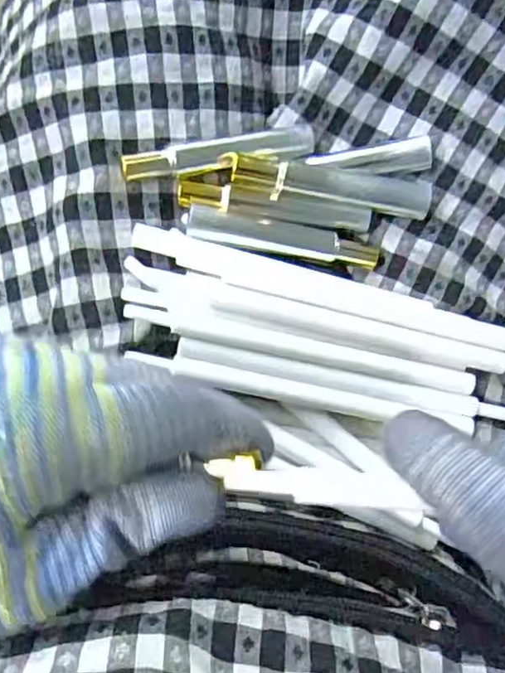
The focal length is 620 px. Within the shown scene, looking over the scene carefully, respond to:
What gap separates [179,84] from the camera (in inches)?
10.98

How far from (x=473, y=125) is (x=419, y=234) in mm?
54

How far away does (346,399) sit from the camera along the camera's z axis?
0.917 ft

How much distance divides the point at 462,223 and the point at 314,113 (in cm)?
8.4

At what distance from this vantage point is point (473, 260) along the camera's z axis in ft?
0.963

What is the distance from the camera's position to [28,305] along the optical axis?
28.2cm

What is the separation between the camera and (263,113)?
30.0 centimetres

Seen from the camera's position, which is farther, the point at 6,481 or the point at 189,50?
the point at 189,50

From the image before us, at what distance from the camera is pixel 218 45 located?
0.284m

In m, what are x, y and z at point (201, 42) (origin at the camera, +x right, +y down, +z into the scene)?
(-0.023, -0.129, 0.280)

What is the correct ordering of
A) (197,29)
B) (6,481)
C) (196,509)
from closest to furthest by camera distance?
(6,481)
(196,509)
(197,29)

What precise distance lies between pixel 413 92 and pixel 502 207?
0.218 ft

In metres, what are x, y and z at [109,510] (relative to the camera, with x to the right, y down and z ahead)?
(-0.039, 0.048, 0.165)

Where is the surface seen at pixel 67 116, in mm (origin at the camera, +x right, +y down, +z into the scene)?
(-80, -95, 273)

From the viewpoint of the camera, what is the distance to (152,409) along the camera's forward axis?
0.164 meters

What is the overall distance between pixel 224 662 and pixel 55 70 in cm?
24.6

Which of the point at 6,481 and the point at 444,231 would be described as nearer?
the point at 6,481

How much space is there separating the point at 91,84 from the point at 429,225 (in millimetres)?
163

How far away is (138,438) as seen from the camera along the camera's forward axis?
0.524 ft

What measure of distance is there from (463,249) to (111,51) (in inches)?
7.08

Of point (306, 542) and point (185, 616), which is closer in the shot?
point (185, 616)

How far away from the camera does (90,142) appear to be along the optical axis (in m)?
0.270

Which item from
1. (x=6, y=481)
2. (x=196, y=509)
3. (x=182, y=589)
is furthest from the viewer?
(x=182, y=589)
